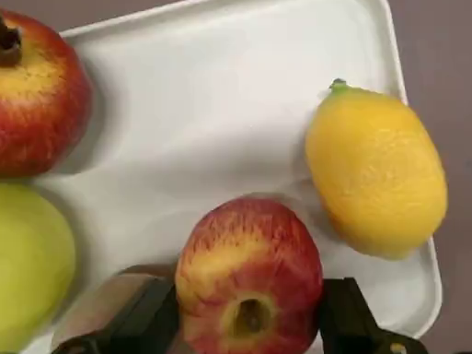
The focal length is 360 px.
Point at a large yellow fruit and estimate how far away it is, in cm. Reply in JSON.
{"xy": [374, 159], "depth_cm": 15.1}
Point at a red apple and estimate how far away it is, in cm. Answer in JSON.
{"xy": [248, 277], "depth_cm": 12.3}
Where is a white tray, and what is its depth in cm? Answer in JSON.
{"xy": [212, 83], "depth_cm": 20.7}
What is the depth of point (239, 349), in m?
0.13
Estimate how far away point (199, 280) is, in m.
0.12
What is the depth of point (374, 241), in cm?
16.3
